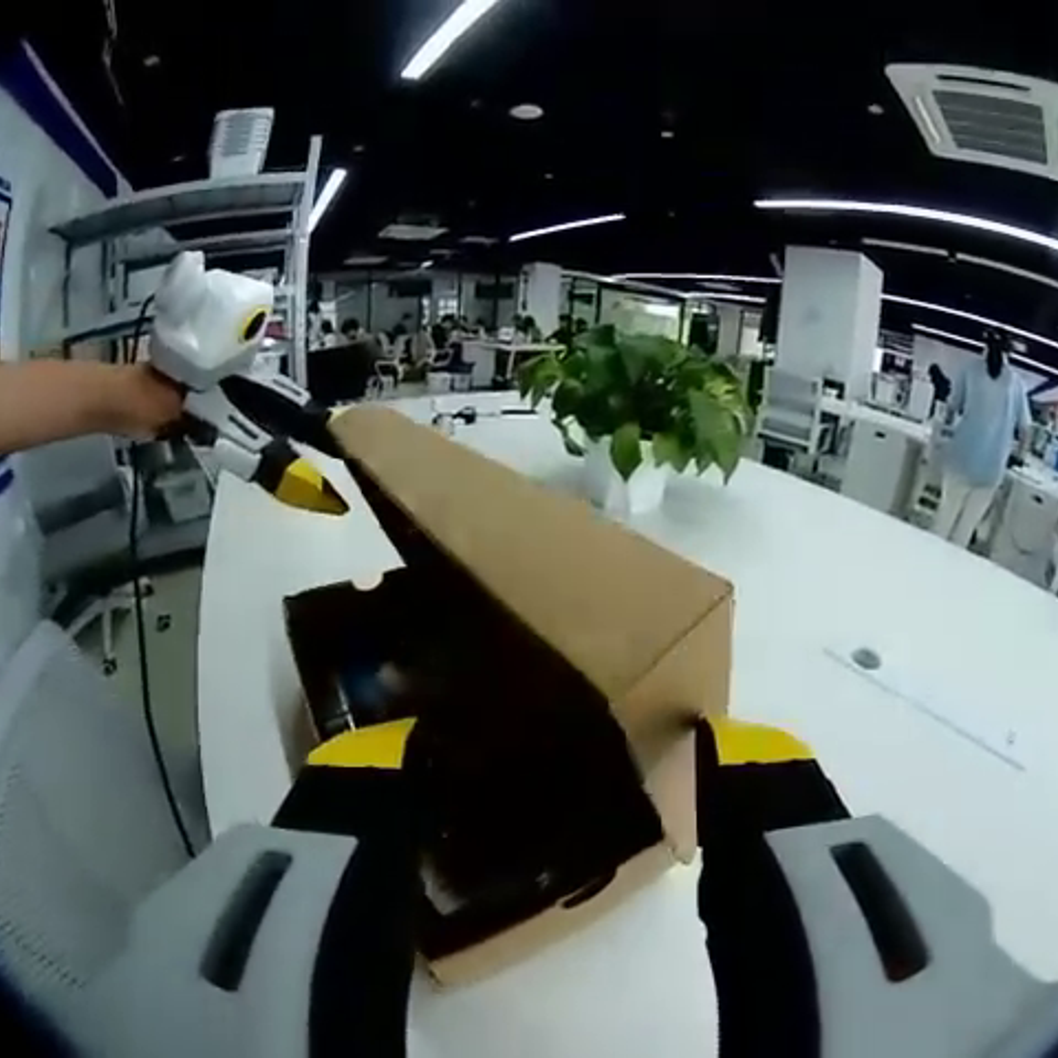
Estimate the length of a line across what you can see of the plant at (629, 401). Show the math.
True size ≈ 35.0 cm
Opposite edges: (530, 362), (741, 447)
Size in pixels = √((741 - 530)² + (447 - 362)²) = 227 px
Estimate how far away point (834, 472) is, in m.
3.048
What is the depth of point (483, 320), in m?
6.168
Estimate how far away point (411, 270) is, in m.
5.638
